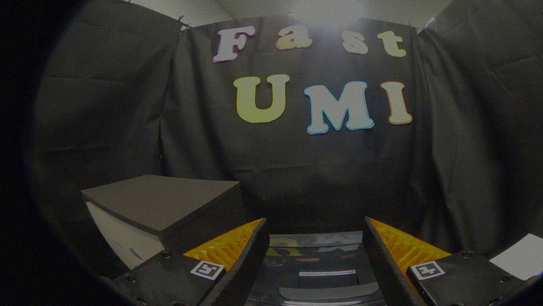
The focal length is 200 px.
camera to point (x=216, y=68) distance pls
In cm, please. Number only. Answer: 110.9
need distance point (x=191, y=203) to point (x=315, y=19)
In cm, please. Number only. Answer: 144.7
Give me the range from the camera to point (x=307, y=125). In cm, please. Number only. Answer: 100.1
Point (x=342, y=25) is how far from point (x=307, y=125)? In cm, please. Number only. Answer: 88.4
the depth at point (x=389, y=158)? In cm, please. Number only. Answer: 90.2
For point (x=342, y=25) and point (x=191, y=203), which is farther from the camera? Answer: point (x=342, y=25)
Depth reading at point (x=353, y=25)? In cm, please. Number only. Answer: 100.1
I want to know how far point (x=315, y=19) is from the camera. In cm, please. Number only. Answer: 105.9
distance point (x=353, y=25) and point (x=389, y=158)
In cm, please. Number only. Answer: 107.3
